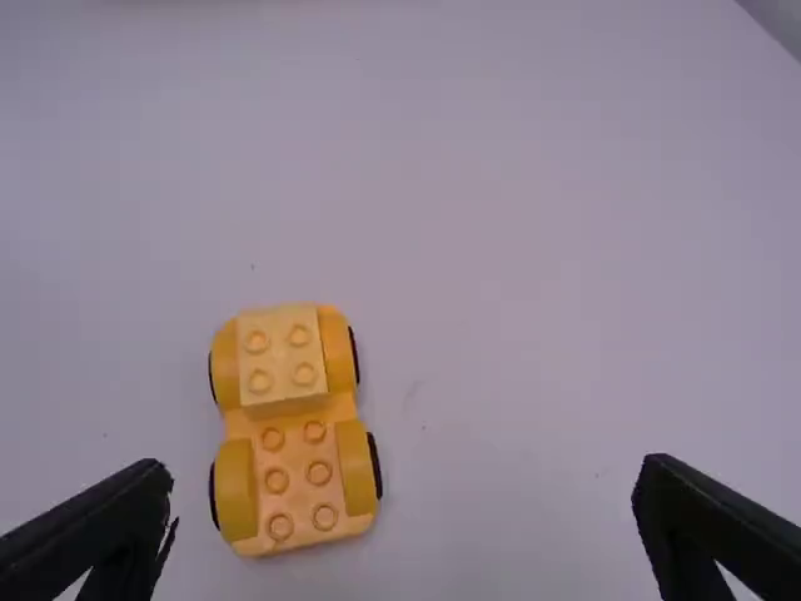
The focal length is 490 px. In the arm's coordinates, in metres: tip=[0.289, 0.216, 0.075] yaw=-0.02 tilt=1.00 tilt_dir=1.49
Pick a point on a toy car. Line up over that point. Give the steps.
Toy car: pixel (295, 472)
Going straight down, the gripper lands at: (379, 545)
Offset right in the picture ≈ -0.033 m
Offset up in the picture ≈ 0.023 m
Picture right, in the arm's axes = (cos(yaw), sin(yaw)) = (cos(-0.02), sin(-0.02)) = (1.000, -0.020)
Picture up, in the arm's axes = (-sin(yaw), cos(yaw)) = (0.020, 1.000)
Move = offset right × picture right + offset up × picture up = -0.033 × (1.000, -0.020) + 0.023 × (0.020, 1.000) = (-0.033, 0.024) m
Target = tip + move = (0.289, 0.216) + (-0.033, 0.024) = (0.256, 0.240) m
Length of the move = √((-0.033)² + 0.024²) = 0.041 m
Lined up already (within 0.02 m)? 0.041 ≥ 0.02, so no
